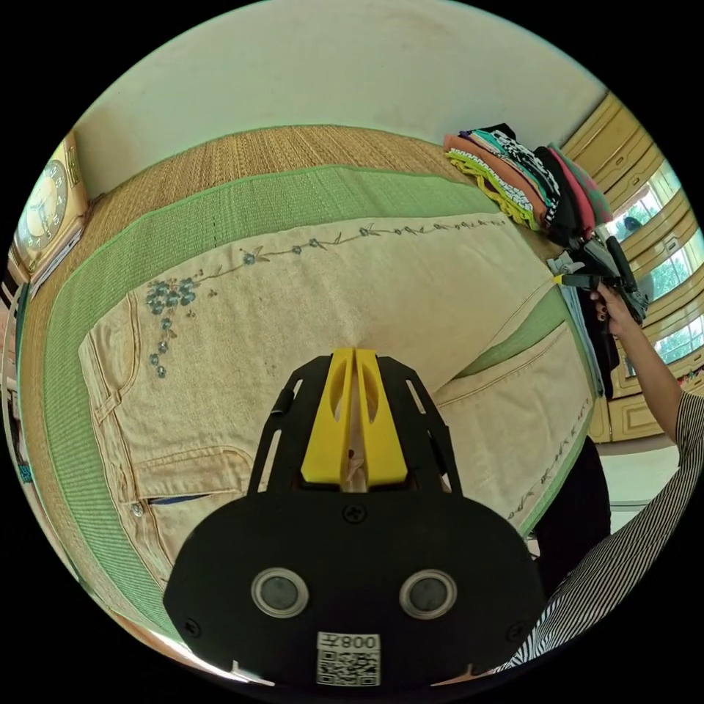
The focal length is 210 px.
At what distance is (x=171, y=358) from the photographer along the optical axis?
5.72 inches

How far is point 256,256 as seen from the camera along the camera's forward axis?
0.613ft

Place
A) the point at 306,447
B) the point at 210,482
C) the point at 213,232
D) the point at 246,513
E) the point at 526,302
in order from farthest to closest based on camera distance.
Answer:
1. the point at 526,302
2. the point at 213,232
3. the point at 210,482
4. the point at 306,447
5. the point at 246,513

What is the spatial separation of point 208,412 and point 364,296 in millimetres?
183

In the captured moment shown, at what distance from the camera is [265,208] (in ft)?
0.72

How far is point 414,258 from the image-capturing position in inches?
9.25

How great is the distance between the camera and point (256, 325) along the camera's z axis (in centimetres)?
17.2

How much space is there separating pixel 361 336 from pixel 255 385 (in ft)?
0.34

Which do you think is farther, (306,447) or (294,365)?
(294,365)

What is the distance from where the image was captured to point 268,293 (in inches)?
7.13

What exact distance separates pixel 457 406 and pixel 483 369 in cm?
6.3

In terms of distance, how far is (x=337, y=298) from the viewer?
19.6cm

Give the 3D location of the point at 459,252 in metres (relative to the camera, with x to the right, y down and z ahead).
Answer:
(0.157, -0.161, 0.264)

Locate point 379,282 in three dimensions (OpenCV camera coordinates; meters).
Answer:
(0.026, -0.083, 0.213)

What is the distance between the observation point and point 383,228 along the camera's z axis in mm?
242

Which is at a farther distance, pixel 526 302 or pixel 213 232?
pixel 526 302

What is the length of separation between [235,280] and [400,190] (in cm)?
32.4

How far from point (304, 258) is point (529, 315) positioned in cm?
37.4

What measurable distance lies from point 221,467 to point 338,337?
155 mm

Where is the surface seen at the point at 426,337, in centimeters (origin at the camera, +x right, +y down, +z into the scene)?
(7.5, -2.3, 21.0)

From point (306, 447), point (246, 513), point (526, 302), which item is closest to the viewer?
point (246, 513)

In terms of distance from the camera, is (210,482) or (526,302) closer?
(210,482)

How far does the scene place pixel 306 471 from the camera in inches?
2.46
